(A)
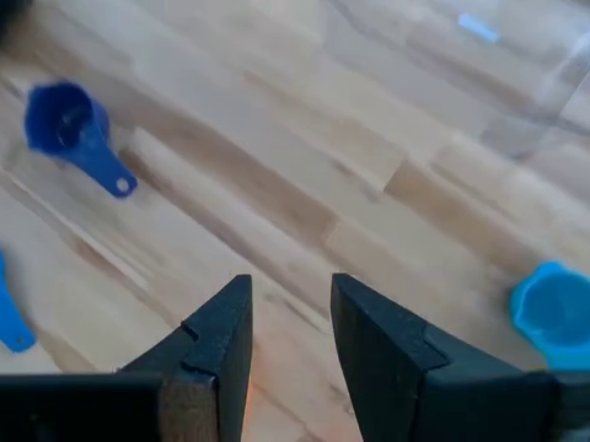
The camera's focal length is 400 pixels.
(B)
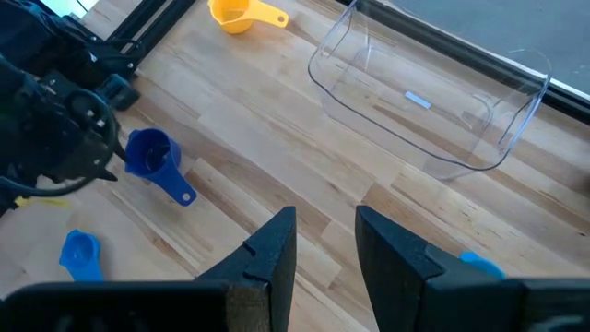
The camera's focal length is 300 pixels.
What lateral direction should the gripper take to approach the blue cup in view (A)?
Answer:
right
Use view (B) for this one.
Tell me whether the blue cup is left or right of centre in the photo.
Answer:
left
